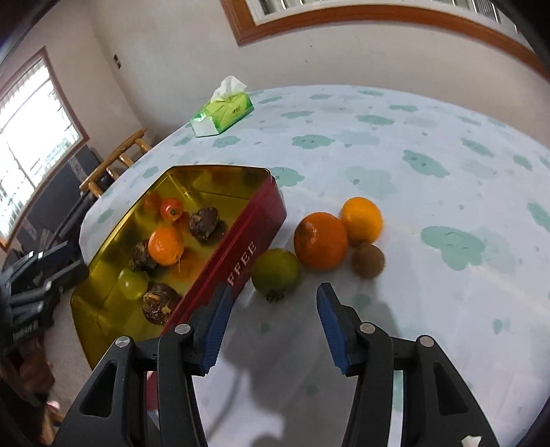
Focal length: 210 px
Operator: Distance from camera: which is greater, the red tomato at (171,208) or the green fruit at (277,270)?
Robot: the red tomato
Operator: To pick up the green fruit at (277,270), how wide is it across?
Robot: 3.6 centimetres
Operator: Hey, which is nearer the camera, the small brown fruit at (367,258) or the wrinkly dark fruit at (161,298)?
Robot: the small brown fruit
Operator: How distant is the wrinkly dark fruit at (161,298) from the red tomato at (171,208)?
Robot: 12.1 centimetres
